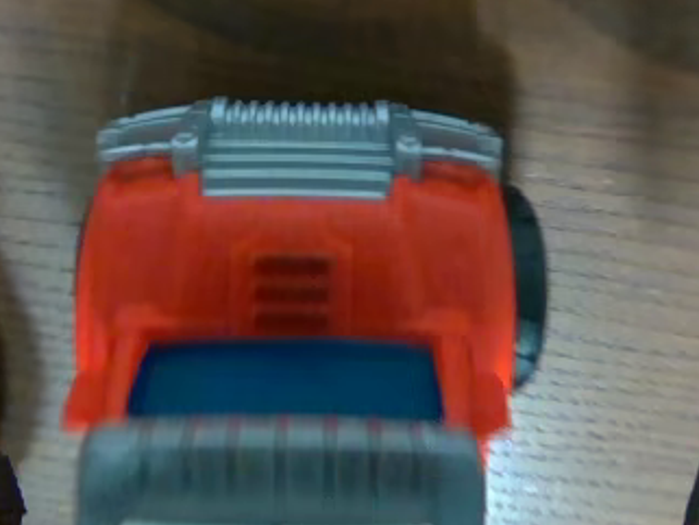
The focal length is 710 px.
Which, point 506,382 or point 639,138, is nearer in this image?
point 506,382

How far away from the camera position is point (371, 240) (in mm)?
82

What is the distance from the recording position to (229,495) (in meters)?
0.062

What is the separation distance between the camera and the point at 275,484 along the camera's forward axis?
0.204 ft

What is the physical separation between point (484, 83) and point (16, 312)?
95 mm

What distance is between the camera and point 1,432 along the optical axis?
144mm

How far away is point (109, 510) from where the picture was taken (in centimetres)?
6.3

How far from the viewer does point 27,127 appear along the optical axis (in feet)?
0.386

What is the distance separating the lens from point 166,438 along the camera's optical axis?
2.52 inches

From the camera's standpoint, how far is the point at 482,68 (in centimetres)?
11.4

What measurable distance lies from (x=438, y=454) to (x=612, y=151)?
75 mm

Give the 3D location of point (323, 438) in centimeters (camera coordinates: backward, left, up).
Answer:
(-6.4, 0.2, -1.6)

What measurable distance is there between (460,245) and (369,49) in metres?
0.044

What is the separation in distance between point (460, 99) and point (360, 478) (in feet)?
0.236

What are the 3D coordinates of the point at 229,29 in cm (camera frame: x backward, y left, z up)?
(-11.1, 1.9, 3.7)

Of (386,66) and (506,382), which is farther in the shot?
(386,66)

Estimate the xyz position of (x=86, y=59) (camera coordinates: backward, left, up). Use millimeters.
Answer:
(-113, 43, 33)

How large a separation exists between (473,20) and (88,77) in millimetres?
63

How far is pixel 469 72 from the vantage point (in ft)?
0.374

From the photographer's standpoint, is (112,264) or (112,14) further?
(112,14)
